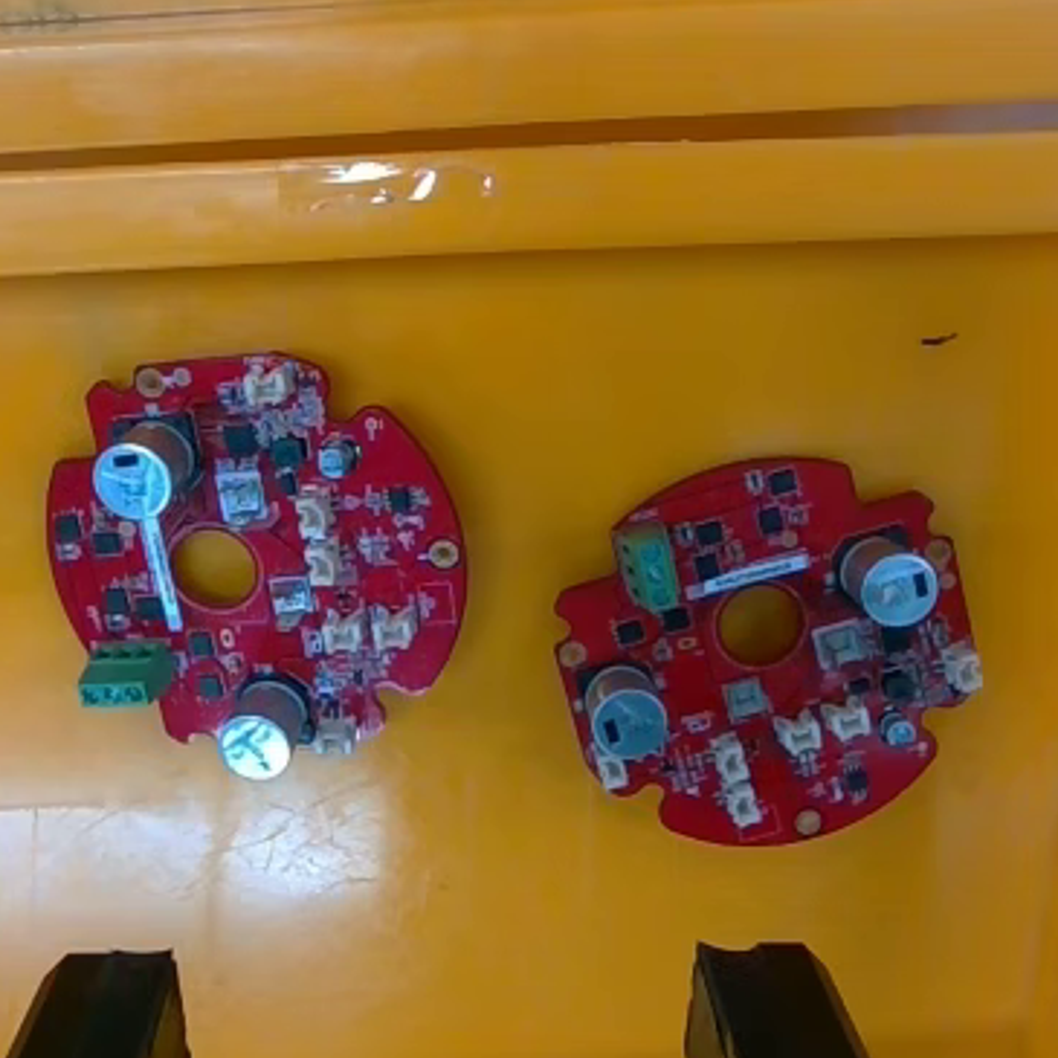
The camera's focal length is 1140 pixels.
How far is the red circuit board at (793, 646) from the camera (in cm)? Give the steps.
Real size ≈ 9.2 cm
Edges: (568, 696), (967, 608)
Size in pixels = √((967 - 568)² + (696 - 608)²) = 409 px
Depth = focal length × real size / size in pixels = 1140 × 9.2 / 409 = 25.6 cm
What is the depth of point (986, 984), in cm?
30.6
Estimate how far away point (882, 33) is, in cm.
16.1
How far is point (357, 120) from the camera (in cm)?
16.2
